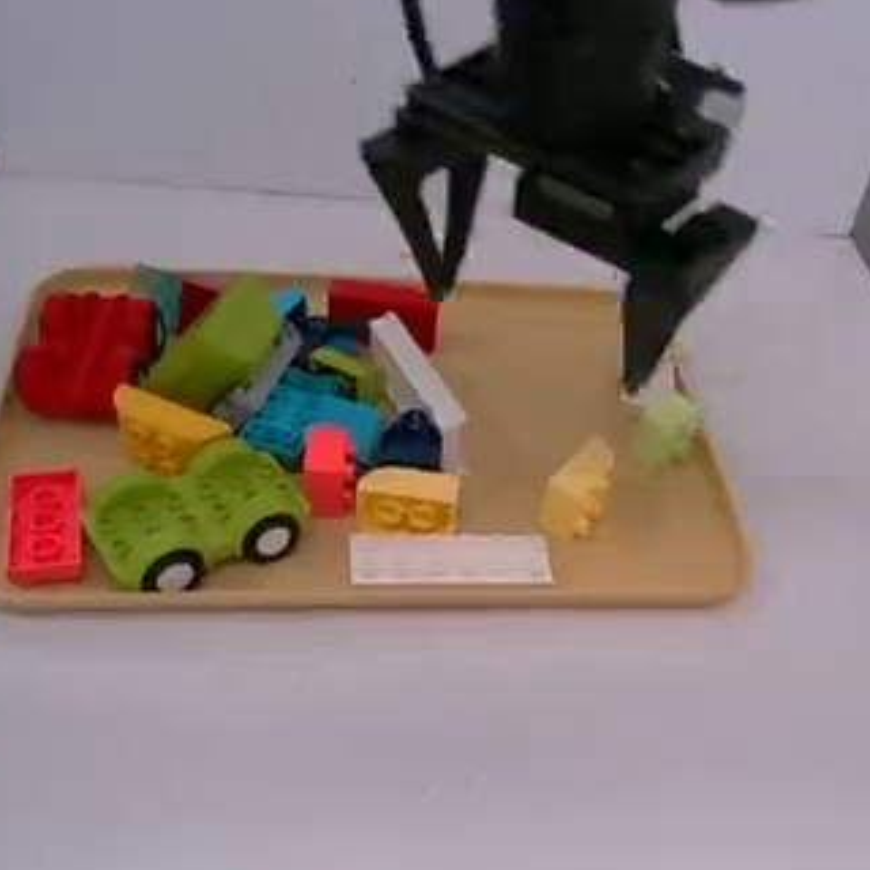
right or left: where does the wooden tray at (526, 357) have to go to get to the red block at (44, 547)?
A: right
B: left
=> B: left
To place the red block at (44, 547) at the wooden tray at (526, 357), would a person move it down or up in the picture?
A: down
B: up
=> B: up
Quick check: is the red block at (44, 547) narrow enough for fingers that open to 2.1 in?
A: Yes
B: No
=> A: Yes
